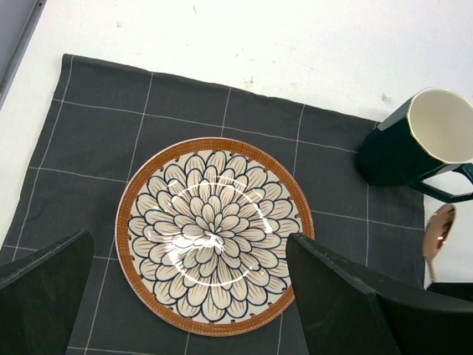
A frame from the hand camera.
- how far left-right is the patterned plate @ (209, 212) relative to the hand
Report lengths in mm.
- 14 millimetres to the right
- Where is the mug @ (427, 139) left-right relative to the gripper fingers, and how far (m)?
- 0.238 metres to the right
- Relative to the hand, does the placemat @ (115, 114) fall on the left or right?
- Left
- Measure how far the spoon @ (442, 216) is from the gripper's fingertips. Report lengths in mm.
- About 290 millimetres
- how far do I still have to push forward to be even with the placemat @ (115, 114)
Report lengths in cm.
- About 24.6 centimetres
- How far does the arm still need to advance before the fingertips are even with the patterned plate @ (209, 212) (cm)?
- About 14.0 centimetres
